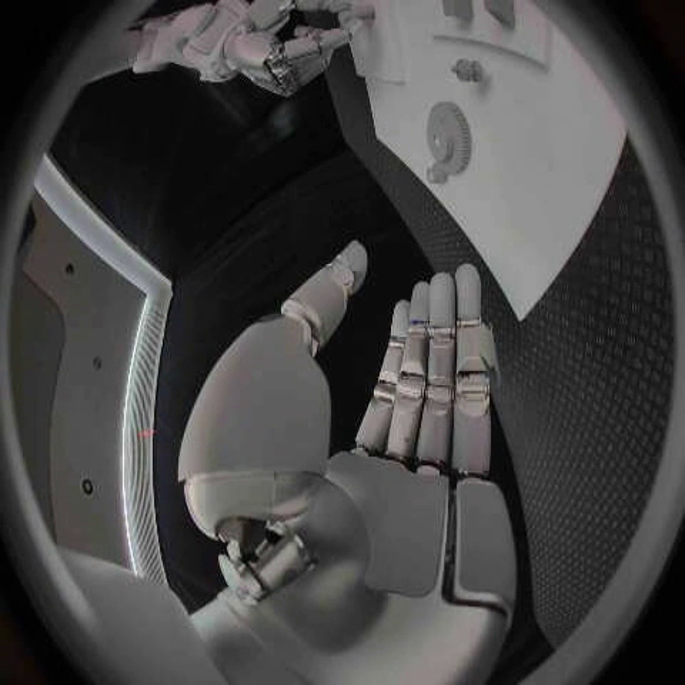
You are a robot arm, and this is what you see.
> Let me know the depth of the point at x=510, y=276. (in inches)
5.7
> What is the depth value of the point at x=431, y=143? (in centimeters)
15.1
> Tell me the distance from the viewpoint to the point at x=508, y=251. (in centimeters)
13.6
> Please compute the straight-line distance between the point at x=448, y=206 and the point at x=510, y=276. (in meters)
0.112
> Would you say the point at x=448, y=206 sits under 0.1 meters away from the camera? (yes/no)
no
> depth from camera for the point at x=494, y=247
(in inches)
6.1
